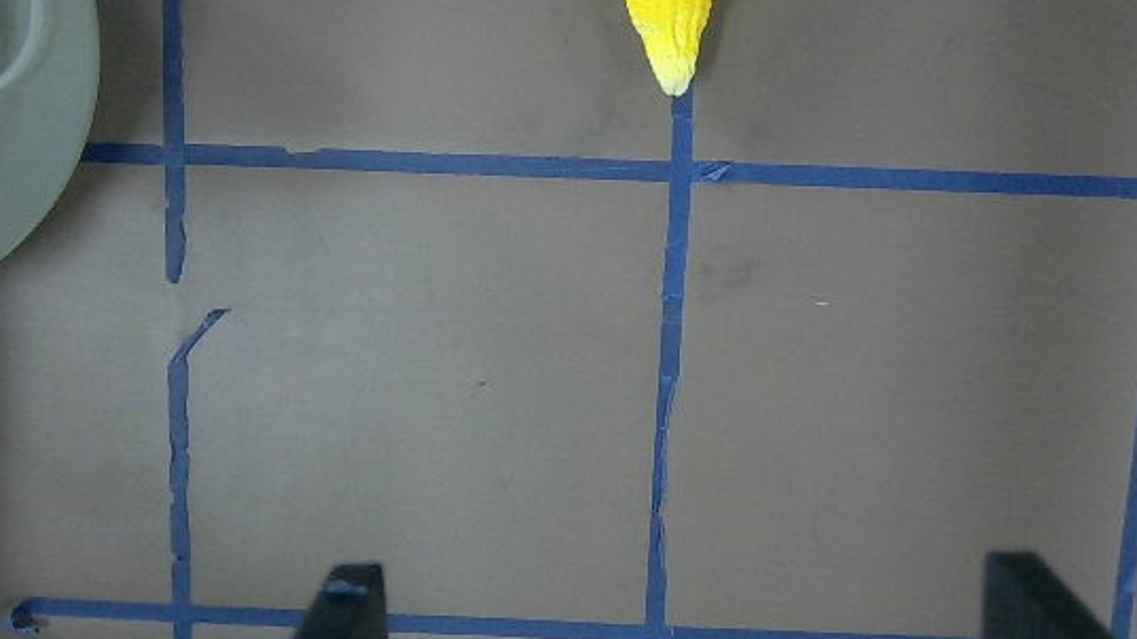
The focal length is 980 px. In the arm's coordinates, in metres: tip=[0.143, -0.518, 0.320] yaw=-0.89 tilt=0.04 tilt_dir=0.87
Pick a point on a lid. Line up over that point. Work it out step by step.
Lid: at (11, 22)
Going straight down, the gripper lands at: (641, 301)
Offset right in the picture: about -0.233 m
Offset up in the picture: about 0.126 m
Picture right, in the arm's axes = (cos(yaw), sin(yaw)) = (cos(-0.89), sin(-0.89)) = (0.629, -0.777)
Picture up, in the arm's axes = (-sin(yaw), cos(yaw)) = (0.777, 0.629)
Move = offset right * picture right + offset up * picture up = -0.233 * (0.629, -0.777) + 0.126 * (0.777, 0.629) = (-0.049, 0.260) m
Goal = tip + move = (0.143, -0.518) + (-0.049, 0.260) = (0.094, -0.258) m
Distance to move = sqrt((-0.049)^2 + 0.260^2) = 0.265 m
Lined up before the move (within 0.02 m)? 0.265 >= 0.02, so no
